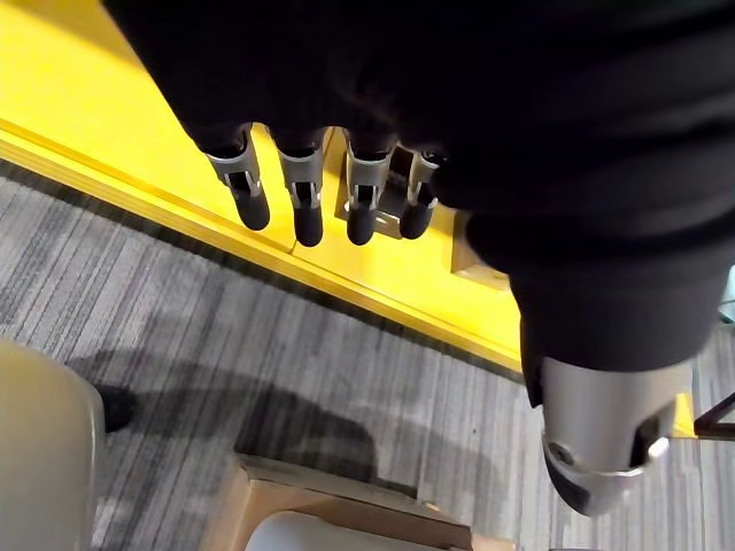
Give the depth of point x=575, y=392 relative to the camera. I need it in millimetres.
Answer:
I'd say 97mm.
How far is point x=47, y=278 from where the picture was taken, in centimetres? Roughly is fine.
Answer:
I'd estimate 47cm.
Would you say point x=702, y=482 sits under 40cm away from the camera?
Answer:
No.
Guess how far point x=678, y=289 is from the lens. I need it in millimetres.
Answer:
63mm, roughly.
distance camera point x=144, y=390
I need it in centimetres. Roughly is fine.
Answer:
About 49cm from the camera.
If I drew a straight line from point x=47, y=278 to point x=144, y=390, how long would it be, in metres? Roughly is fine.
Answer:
It comes to 0.20m.
